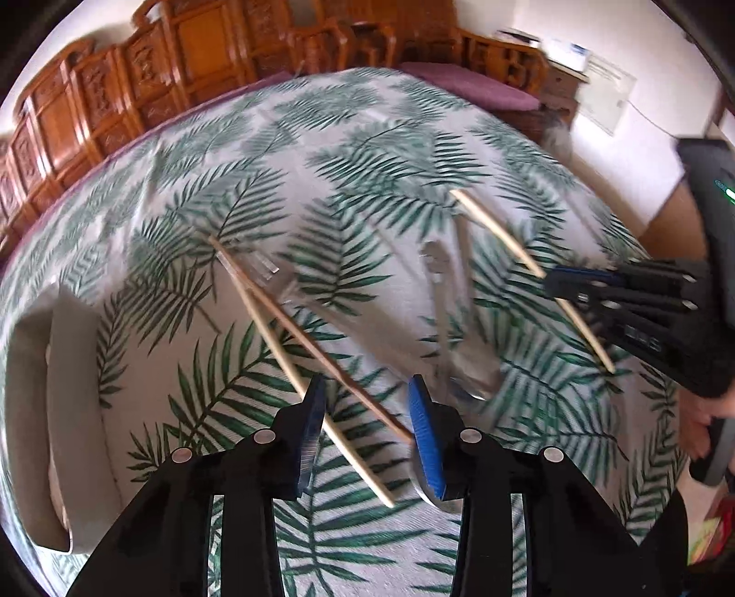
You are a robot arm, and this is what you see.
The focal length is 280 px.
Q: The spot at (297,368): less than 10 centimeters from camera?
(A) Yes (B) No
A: (B)
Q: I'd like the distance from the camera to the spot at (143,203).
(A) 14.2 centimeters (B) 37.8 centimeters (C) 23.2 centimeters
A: (C)
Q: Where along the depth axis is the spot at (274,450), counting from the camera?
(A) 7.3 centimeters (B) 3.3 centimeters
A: (A)
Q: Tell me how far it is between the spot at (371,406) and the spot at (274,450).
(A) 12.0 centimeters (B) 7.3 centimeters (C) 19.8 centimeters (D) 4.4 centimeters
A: (B)
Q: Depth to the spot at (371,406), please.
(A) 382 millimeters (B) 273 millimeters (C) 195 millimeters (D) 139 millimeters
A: (D)
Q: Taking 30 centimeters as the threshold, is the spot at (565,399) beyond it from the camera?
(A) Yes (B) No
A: (B)
